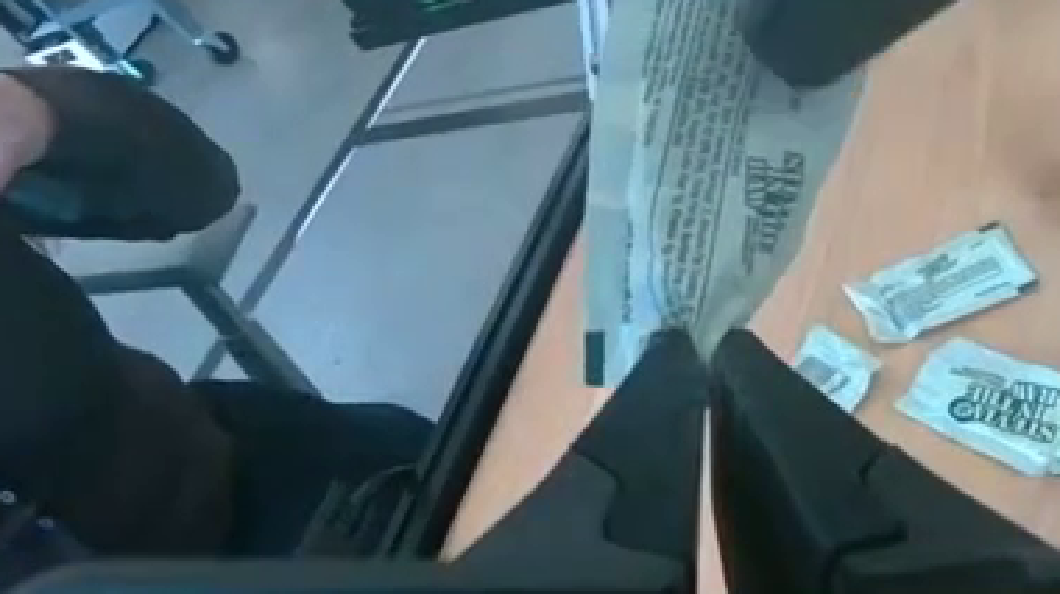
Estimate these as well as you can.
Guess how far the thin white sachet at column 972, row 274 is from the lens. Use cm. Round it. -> Looks like 33 centimetres.
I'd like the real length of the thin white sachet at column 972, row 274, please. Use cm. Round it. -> I make the thin white sachet at column 972, row 274 about 6 centimetres.
